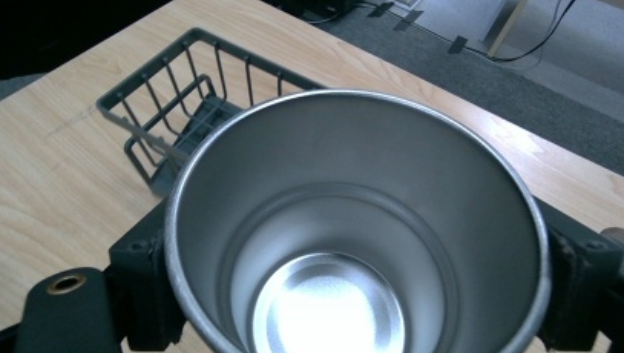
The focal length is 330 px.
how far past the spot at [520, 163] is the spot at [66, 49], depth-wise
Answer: 0.272 m
